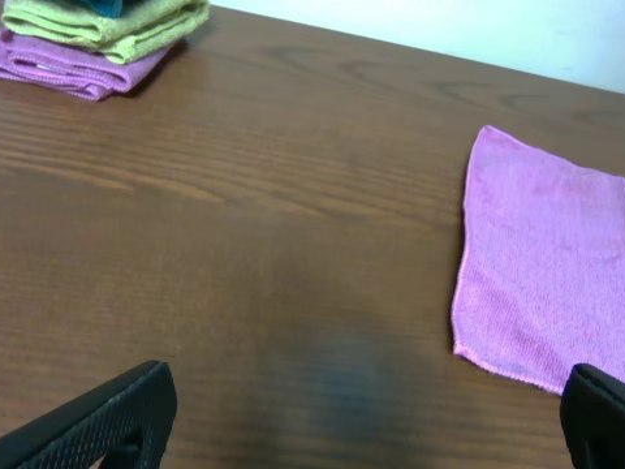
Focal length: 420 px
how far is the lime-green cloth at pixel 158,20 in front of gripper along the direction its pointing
around 14.4 inches
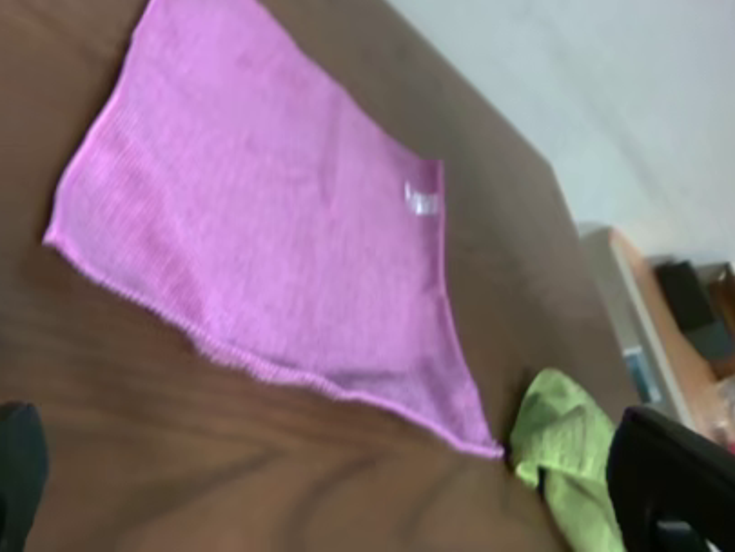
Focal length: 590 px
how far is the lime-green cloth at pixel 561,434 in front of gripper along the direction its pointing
around 10.3 inches
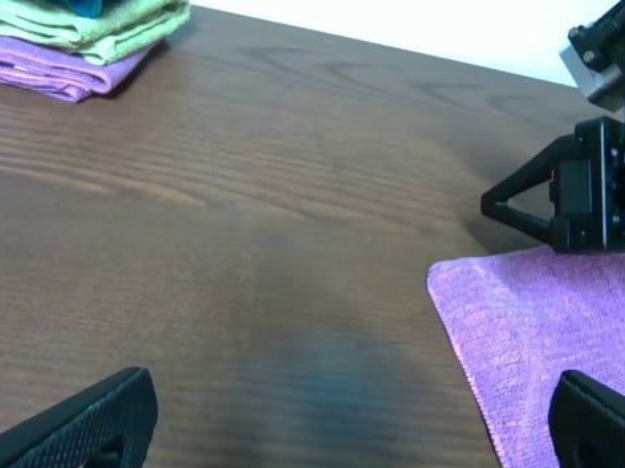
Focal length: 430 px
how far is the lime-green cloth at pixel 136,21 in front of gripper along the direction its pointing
around 14.3 inches
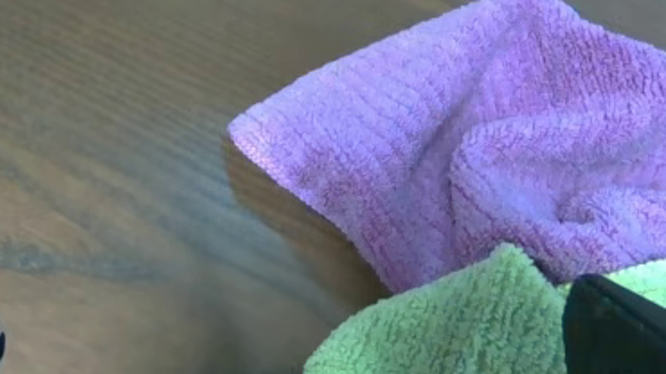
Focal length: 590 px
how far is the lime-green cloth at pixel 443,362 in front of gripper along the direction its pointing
around 1.3 inches
